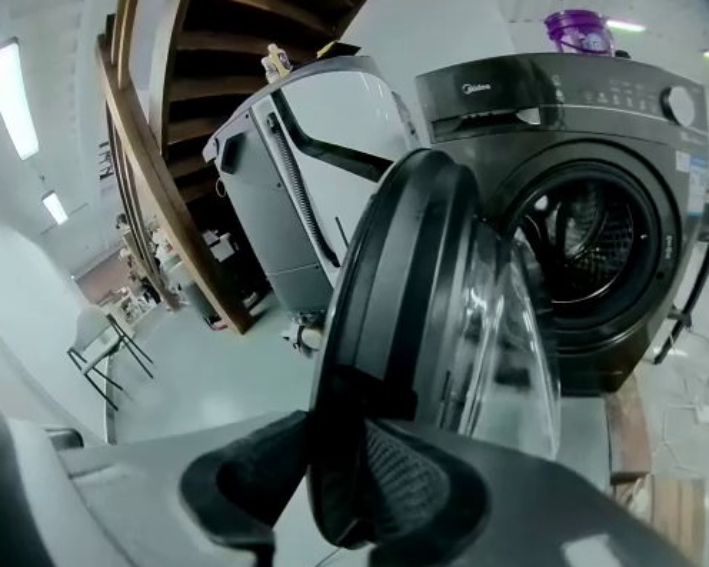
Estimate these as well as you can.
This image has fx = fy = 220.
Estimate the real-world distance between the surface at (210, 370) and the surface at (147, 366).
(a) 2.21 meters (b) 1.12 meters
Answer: (b) 1.12 meters
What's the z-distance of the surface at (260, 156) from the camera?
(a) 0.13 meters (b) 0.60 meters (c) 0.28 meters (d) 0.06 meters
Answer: (b) 0.60 meters
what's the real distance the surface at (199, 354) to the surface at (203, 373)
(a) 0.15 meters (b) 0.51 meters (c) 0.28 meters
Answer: (c) 0.28 meters
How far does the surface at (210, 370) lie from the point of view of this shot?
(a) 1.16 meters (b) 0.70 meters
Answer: (a) 1.16 meters
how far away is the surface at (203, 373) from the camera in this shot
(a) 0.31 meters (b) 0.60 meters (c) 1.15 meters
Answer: (c) 1.15 meters
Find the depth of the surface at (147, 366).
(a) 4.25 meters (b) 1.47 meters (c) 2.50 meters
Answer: (b) 1.47 meters
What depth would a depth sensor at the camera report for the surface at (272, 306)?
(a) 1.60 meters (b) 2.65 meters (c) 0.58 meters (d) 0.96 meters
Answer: (a) 1.60 meters
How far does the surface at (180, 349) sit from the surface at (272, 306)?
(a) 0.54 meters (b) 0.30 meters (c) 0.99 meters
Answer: (c) 0.99 meters
